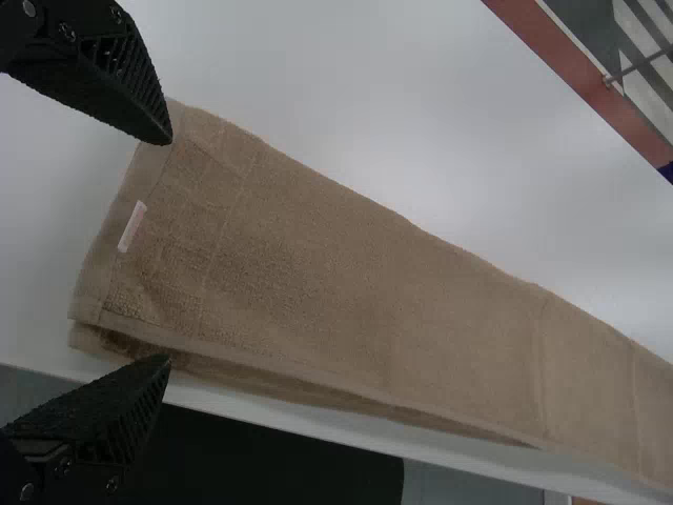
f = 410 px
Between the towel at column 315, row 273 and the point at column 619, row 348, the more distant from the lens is the point at column 619, row 348.
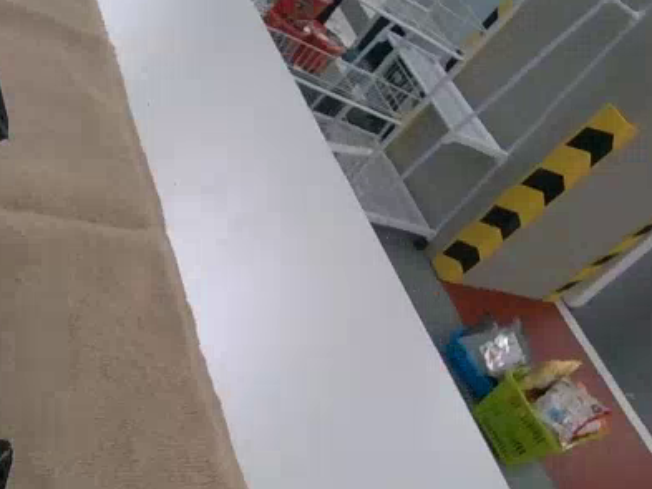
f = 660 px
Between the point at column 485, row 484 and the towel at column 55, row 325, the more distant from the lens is the point at column 485, row 484.
